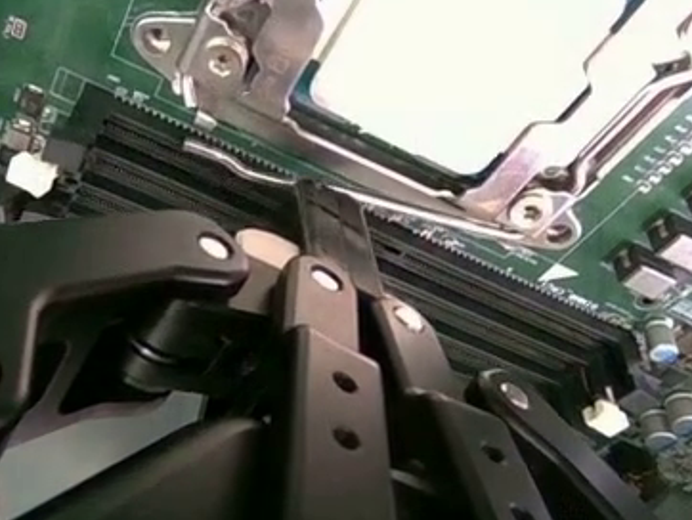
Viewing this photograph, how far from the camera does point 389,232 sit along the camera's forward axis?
0.555ft

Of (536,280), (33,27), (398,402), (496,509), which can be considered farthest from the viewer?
(536,280)

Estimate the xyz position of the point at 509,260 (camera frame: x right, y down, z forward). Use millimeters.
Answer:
(37, 0, 178)

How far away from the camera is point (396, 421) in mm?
107

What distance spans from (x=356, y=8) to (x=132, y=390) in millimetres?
73

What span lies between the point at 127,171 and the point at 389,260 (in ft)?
0.20

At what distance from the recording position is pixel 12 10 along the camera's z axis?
137mm

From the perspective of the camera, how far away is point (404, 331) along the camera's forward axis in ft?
0.41

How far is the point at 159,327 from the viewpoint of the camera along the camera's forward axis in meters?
0.10

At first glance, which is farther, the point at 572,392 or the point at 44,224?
the point at 572,392

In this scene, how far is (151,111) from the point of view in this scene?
15.2 centimetres

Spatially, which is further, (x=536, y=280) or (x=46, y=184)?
(x=536, y=280)

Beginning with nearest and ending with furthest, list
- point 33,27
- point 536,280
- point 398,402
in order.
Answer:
point 398,402, point 33,27, point 536,280

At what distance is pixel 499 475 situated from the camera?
92mm

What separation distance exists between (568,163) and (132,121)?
0.09 m

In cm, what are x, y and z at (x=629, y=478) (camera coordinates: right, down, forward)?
(7.9, 6.1, 22.1)

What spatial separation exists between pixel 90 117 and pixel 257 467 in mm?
87

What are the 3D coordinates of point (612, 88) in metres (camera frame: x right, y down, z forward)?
(0.047, -0.030, 0.140)

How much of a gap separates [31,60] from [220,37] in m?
0.04

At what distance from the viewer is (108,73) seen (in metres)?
0.15

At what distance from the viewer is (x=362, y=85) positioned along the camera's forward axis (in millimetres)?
138

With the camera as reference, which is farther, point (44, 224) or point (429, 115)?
point (429, 115)

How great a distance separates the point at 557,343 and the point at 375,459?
11.9 centimetres
